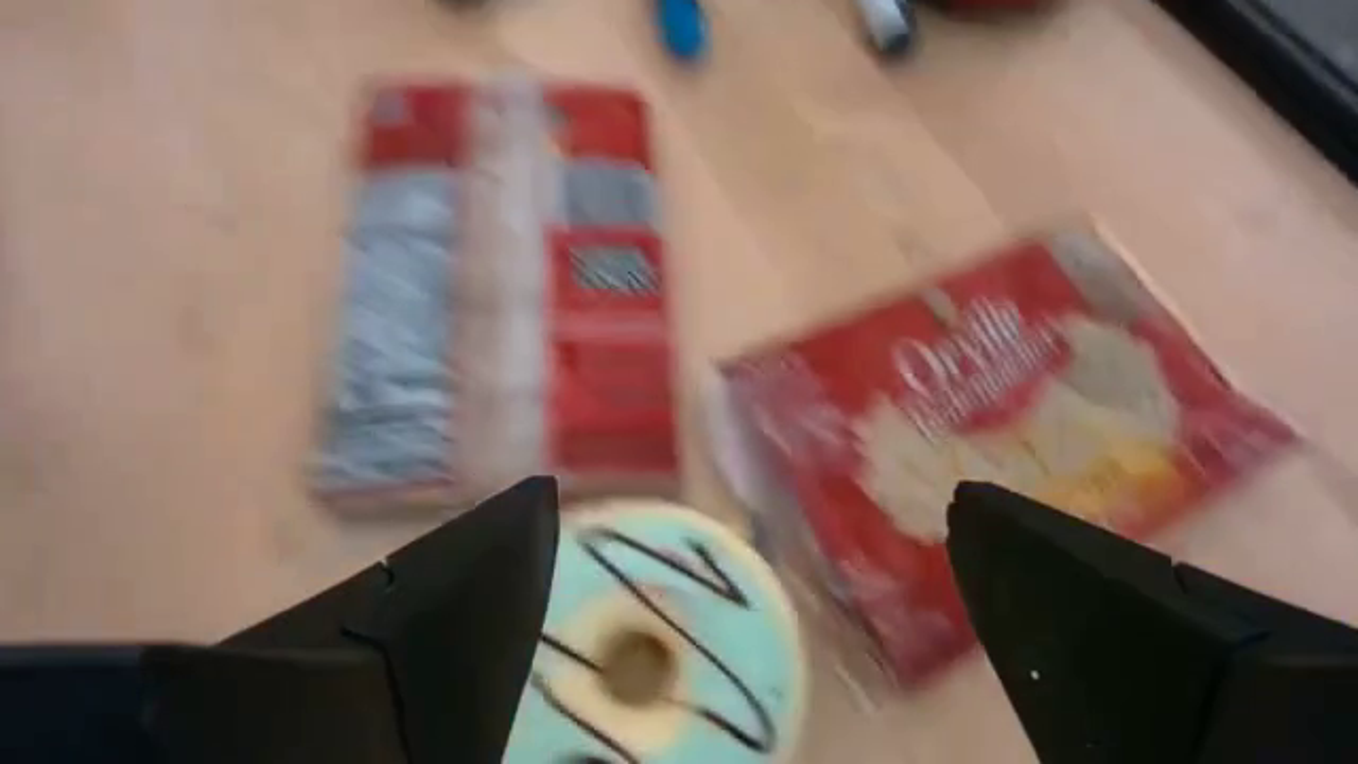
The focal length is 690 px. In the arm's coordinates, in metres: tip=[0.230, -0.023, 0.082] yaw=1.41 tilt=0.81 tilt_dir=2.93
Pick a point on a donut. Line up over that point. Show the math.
Donut: at (667, 680)
Where the gripper would land: (709, 576)
Error right in the image ~ -0.010 m
Error up in the image ~ -0.024 m
Image right, in the arm's axes = (cos(yaw), sin(yaw)) = (cos(1.41), sin(1.41)) = (0.160, 0.987)
Image up, in the arm's axes = (-sin(yaw), cos(yaw)) = (-0.987, 0.160)
Move = error right * image right + error up * image up = -0.010 * (0.160, 0.987) + (-0.024) * (-0.987, 0.160) = (0.022, -0.014) m
Target = tip + move = (0.230, -0.023) + (0.022, -0.014) = (0.252, -0.037) m
Length of the move = sqrt(0.022**2 + (-0.014)**2) = 0.026 m
Lined up to begin with (within 0.02 m)? 0.026 >= 0.02, so no
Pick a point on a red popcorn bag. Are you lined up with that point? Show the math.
Red popcorn bag: at (1025, 380)
Where the gripper would land: (709, 576)
Error right in the image ~ 0.104 m
Error up in the image ~ 0.066 m
Image right, in the arm's axes = (cos(yaw), sin(yaw)) = (cos(1.41), sin(1.41)) = (0.160, 0.987)
Image up, in the arm's axes = (-sin(yaw), cos(yaw)) = (-0.987, 0.160)
Move = error right * image right + error up * image up = 0.104 * (0.160, 0.987) + 0.066 * (-0.987, 0.160) = (-0.049, 0.113) m
Target = tip + move = (0.230, -0.023) + (-0.049, 0.113) = (0.181, 0.090) m
Length of the move = sqrt((-0.049)**2 + 0.113**2) = 0.123 m
Lined up (within 0.02 m)? 0.123 >= 0.02, so no
